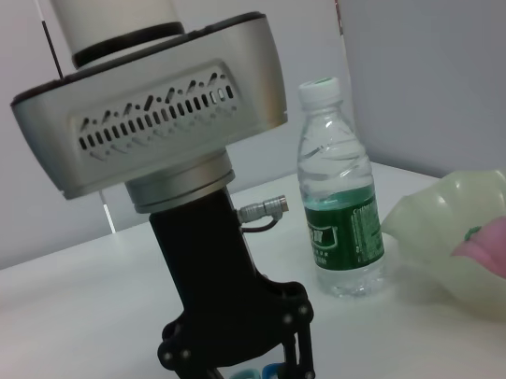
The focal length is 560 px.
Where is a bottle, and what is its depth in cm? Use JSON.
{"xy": [333, 163], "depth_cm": 43.4}
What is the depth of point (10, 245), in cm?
76.9
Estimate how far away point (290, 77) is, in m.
0.84
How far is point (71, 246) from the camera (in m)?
0.80
